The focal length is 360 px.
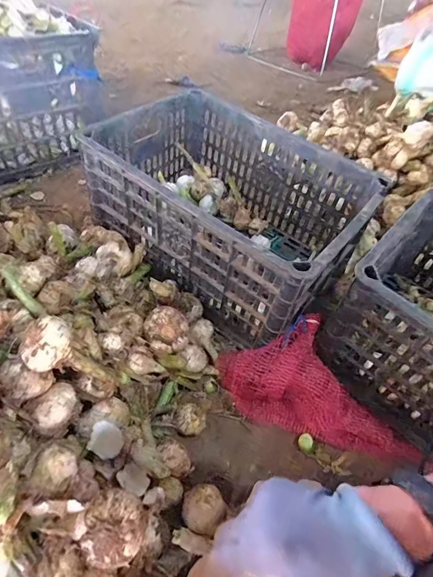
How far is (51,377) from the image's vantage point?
0.38 metres

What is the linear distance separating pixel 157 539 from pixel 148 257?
0.43m

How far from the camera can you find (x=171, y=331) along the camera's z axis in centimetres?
50.0

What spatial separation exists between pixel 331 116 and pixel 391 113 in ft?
0.65

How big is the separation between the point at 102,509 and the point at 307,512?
7.79 inches

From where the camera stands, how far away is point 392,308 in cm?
42.2

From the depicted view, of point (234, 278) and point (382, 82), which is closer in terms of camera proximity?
point (234, 278)

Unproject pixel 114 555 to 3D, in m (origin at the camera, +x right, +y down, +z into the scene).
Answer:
(-0.094, 0.245, 0.326)

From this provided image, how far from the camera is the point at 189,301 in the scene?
0.59m

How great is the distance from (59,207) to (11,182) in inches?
5.97

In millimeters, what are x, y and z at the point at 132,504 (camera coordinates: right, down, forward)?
(-82, 210, 345)

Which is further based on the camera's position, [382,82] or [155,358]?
[382,82]

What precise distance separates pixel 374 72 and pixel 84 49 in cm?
141.3

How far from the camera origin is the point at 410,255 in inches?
26.06

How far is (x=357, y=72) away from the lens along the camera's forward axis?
1718mm

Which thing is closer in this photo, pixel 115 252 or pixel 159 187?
pixel 159 187

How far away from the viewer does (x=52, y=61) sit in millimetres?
733

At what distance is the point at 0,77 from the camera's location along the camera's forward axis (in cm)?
69.4

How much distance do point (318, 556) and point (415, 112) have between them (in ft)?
3.03

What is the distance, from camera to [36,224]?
0.64 metres

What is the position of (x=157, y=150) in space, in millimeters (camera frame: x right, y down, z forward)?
(-116, -274, 707)

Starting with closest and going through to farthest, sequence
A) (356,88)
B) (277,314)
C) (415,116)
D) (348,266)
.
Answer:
(277,314)
(348,266)
(415,116)
(356,88)

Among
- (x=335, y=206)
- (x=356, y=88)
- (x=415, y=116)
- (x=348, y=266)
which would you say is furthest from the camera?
(x=356, y=88)
